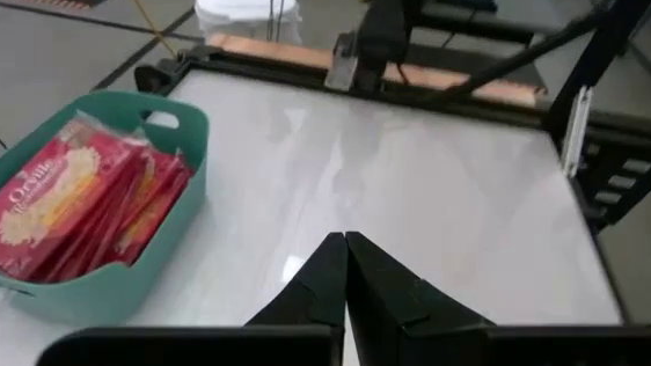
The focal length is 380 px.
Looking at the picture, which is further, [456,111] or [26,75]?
[26,75]

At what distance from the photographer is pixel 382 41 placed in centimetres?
64.8

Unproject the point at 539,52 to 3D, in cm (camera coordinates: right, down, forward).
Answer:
(35.3, -21.5, 62.8)

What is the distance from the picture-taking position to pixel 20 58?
2.23m

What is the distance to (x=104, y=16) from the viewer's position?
2.69 metres

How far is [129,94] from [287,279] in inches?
12.44

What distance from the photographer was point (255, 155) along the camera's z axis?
59.8 cm

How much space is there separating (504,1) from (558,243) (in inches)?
30.95

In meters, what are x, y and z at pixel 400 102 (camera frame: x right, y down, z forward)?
(0.144, -0.156, 0.734)

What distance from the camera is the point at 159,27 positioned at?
266.1 cm

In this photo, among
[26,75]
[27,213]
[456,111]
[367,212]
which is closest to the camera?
[27,213]

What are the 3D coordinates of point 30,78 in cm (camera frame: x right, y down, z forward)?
(-170.1, -60.4, 209.7)

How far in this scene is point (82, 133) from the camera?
394 mm

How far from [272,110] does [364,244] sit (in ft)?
2.05

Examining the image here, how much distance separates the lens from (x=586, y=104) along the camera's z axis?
0.65m

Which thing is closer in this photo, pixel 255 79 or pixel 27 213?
pixel 27 213

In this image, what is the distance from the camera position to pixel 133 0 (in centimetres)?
287.6

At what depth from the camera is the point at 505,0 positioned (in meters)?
1.04

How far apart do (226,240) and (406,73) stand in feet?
1.79

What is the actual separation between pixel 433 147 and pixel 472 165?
0.07 m

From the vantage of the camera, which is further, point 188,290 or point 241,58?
point 241,58

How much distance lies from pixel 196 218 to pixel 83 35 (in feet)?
8.77

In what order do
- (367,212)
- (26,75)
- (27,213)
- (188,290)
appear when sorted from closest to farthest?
1. (27,213)
2. (188,290)
3. (367,212)
4. (26,75)
